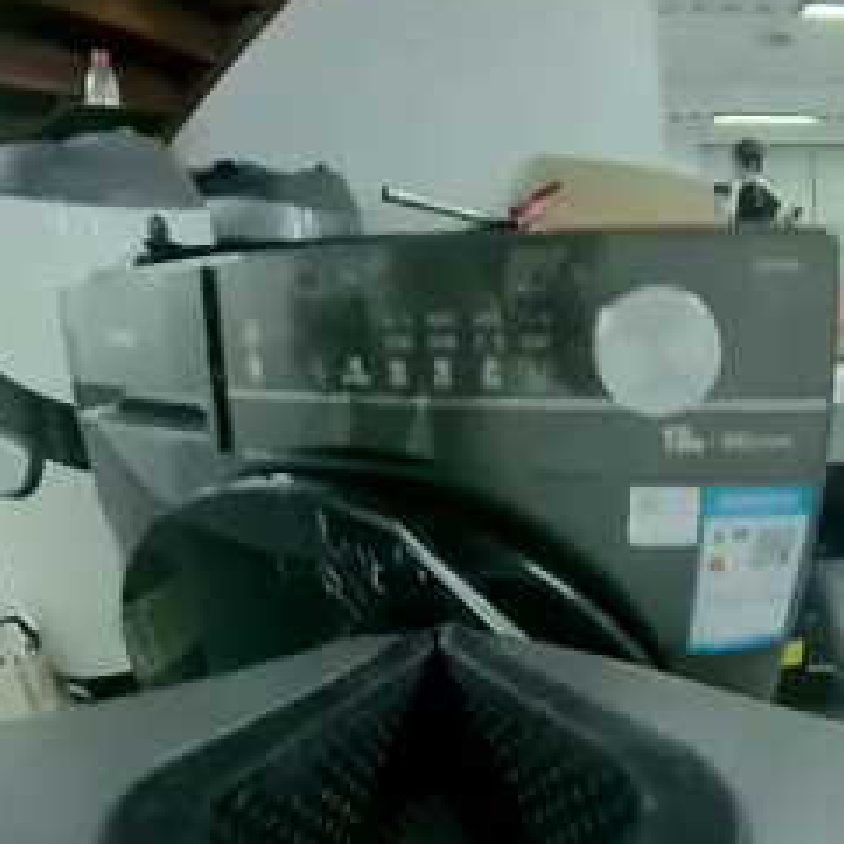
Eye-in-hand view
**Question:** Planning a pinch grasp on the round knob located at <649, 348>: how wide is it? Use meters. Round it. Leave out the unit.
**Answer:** 0.06

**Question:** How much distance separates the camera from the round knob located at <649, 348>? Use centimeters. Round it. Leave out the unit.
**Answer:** 26

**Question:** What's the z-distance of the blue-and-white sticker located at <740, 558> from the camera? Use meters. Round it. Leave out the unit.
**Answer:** 0.28

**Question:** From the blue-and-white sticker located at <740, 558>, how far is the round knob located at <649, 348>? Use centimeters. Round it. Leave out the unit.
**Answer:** 14

